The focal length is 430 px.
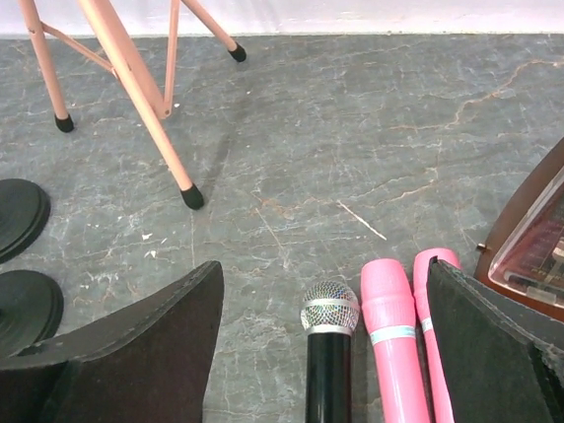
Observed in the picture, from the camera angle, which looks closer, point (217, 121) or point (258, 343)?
point (258, 343)

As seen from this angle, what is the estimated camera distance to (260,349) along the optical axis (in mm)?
378

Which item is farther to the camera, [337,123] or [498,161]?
[337,123]

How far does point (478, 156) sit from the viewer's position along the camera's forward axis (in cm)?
44.3

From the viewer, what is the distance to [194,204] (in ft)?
1.551

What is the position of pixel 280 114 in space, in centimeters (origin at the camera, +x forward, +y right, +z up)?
(53.7, 0.0, 12.0)

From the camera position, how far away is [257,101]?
0.561m

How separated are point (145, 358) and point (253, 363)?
0.991ft

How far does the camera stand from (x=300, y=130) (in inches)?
20.33

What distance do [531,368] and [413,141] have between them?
433 millimetres

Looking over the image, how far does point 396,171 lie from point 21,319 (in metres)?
0.400

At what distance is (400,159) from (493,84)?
0.164 meters

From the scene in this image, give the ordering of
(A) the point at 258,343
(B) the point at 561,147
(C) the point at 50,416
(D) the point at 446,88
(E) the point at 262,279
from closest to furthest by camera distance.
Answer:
(C) the point at 50,416, (B) the point at 561,147, (A) the point at 258,343, (E) the point at 262,279, (D) the point at 446,88

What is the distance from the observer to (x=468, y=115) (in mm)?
478

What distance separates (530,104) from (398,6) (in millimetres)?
231

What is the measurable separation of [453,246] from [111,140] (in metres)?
0.438

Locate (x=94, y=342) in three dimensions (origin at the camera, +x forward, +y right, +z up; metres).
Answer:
(0.082, -0.034, -0.024)

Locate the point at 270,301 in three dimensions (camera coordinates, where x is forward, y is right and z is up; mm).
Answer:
(401, -9, -84)

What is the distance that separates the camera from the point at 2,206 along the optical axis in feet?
1.695

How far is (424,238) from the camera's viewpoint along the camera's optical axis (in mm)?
404

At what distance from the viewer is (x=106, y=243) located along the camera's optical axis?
0.479 meters

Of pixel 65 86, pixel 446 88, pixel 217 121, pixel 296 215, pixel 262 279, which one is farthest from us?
pixel 65 86

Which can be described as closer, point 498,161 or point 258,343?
point 258,343
